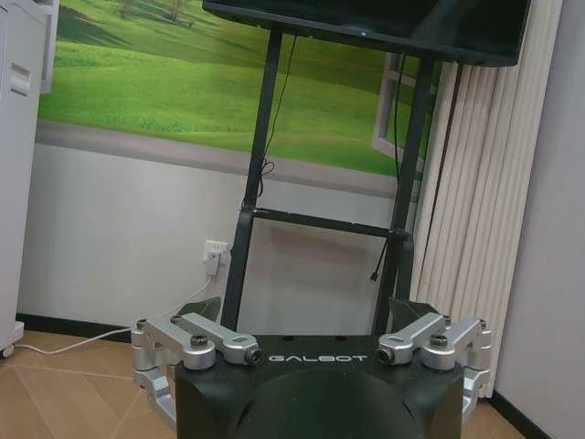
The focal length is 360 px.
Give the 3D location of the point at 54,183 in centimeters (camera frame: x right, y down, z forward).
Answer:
(-84.1, -14.2, 127.6)

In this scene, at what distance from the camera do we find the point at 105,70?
124.8 centimetres

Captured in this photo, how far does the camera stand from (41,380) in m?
1.04

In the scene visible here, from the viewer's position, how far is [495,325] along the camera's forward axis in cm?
123.3

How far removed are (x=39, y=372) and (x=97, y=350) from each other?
197 millimetres

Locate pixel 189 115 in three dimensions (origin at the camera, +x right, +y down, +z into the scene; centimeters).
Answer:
(-35.4, -38.5, 128.3)

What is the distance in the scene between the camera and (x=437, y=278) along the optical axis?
1245 millimetres

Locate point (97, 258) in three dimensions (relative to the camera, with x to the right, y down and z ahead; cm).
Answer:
(-70.5, 13.2, 131.4)

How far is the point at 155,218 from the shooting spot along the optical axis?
1.31 m

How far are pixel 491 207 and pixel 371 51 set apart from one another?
0.70 metres

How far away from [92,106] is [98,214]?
38.5 centimetres

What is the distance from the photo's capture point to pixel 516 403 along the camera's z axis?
3.962 ft

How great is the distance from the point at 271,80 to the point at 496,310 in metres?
1.12

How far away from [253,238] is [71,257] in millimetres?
673

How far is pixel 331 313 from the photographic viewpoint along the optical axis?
4.572 feet

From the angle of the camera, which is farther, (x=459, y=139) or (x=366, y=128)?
(x=366, y=128)

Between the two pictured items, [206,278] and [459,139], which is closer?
[459,139]

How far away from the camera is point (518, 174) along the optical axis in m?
1.23

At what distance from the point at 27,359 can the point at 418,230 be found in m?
1.36

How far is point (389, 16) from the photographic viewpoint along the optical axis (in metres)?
1.05
